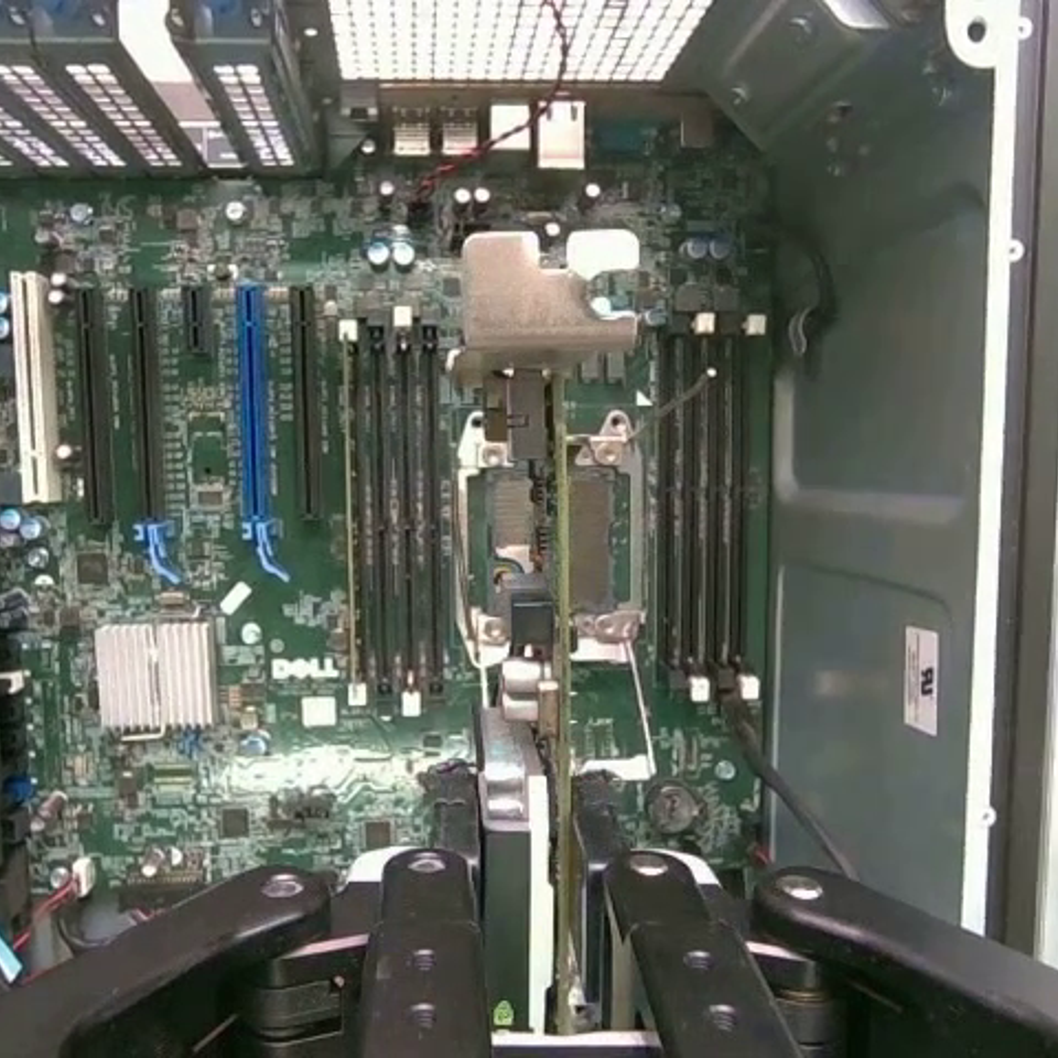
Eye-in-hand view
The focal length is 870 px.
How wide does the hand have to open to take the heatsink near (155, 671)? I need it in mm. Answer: Probably around 46 mm.
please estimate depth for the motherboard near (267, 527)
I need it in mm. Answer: Maybe 335 mm.
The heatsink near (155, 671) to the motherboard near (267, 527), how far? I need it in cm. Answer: About 7.2 cm, straight-line.
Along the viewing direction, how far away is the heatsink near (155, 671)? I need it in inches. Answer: Approximately 13.3 in.
